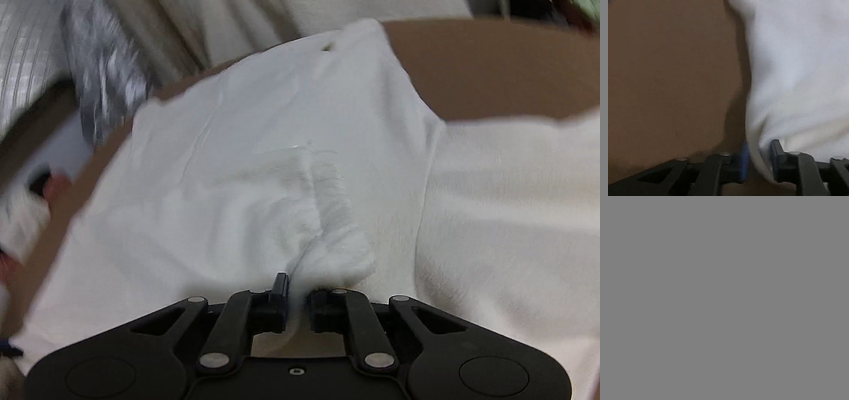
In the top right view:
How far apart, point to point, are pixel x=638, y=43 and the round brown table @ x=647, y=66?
72 millimetres.
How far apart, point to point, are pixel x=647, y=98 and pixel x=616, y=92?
68 millimetres.
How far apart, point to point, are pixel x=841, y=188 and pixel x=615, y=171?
261 millimetres.
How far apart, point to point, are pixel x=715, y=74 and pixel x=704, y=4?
200 millimetres.
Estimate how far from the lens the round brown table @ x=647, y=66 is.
312 millimetres.
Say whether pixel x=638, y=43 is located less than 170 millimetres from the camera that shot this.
No.
